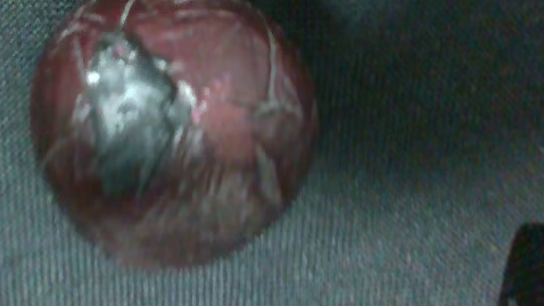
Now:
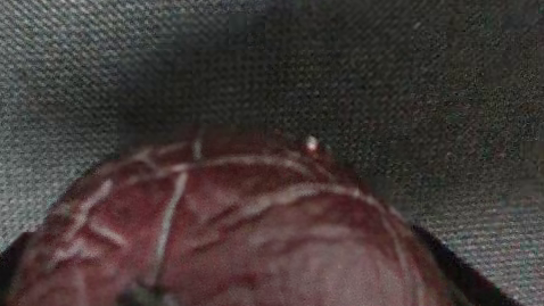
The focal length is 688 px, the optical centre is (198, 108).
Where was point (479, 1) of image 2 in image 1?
out of view
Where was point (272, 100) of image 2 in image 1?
hidden
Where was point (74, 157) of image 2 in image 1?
hidden
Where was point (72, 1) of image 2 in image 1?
out of view
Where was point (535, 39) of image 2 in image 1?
out of view
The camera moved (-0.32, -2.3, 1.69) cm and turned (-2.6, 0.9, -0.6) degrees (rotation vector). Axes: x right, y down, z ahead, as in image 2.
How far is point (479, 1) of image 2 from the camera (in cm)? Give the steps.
Same point in image 1: out of view, so can't triangulate
Depth ≈ 14.7 cm
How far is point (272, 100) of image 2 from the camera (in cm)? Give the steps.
Same point in image 1: hidden, so can't triangulate
Depth ≈ 15.2 cm
